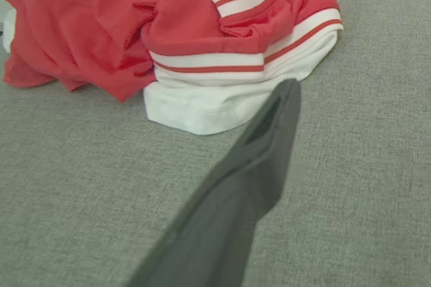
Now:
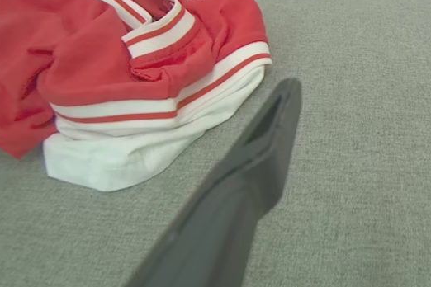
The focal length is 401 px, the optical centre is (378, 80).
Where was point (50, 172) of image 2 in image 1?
[150, 116]
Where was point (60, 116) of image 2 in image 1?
[159, 66]
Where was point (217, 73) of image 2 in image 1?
[296, 35]
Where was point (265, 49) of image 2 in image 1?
[337, 15]
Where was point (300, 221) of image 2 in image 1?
[377, 171]
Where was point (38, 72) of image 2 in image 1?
[141, 24]
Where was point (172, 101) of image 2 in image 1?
[261, 56]
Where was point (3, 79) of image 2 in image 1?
[110, 30]
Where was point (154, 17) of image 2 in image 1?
out of view
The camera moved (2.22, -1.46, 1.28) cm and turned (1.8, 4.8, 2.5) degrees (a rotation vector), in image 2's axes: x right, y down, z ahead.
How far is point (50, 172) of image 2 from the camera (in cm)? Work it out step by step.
Match in image 1: (150, 116)
Lens distortion: too large to triangulate
Depth ≈ 20.3 cm
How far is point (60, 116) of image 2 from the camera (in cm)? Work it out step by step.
Match in image 1: (159, 66)
Lens distortion: too large to triangulate
Depth ≈ 20.6 cm
